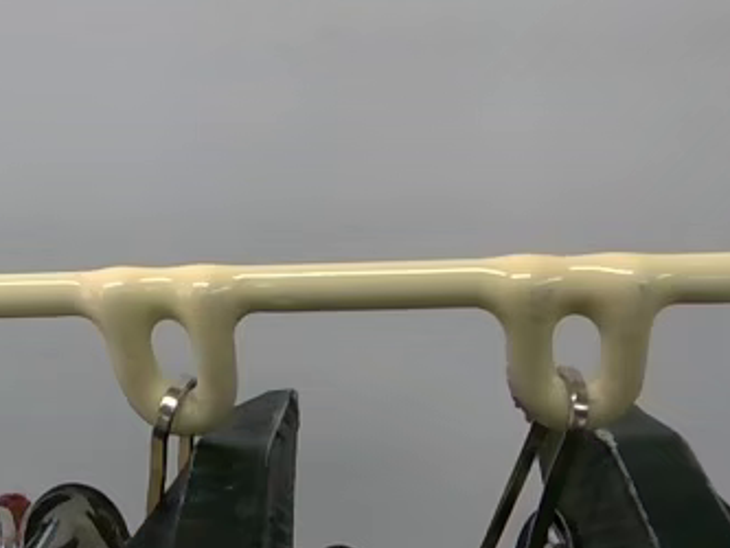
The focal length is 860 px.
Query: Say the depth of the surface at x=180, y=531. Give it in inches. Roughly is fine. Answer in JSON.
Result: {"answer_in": 3}
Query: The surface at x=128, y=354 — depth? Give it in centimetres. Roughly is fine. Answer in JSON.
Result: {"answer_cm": 8}
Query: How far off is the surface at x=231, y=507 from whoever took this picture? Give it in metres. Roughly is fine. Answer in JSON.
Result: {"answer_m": 0.08}
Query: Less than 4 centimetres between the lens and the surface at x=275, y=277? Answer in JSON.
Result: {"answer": false}
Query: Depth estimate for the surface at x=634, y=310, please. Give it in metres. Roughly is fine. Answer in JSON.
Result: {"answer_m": 0.07}
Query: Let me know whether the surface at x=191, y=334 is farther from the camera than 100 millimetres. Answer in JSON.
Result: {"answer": false}
